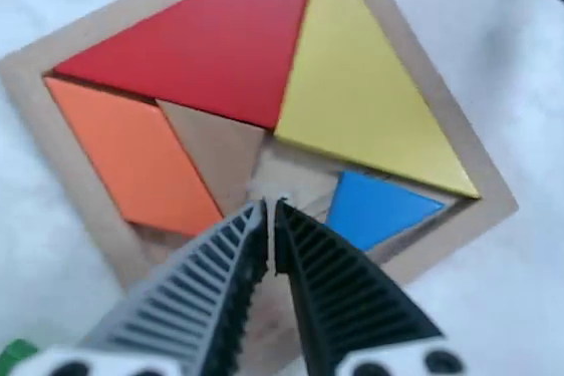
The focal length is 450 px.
How wide do my fingers need to spread to hold the orange parallelogram?
a: 3.6 cm b: 5.1 cm c: 2.6 cm
Answer: c: 2.6 cm
length the orange parallelogram please
a: 21.2 cm b: 5.1 cm c: 10.4 cm
Answer: b: 5.1 cm
Say how far the square wooden tray located at (25, 100) is from the green scrap located at (8, 358).
a: 29.6 cm b: 7.4 cm c: 14.8 cm
Answer: b: 7.4 cm
Distance of the small blue triangle located at (374, 208) relative to the big red triangle located at (209, 45)?
a: 5.1 cm b: 7.4 cm c: 2.4 cm d: 3.5 cm
Answer: b: 7.4 cm
Quick one: depth of the green scrap?
a: 5.9 cm b: 18.4 cm c: 8.6 cm d: 12.6 cm
Answer: d: 12.6 cm
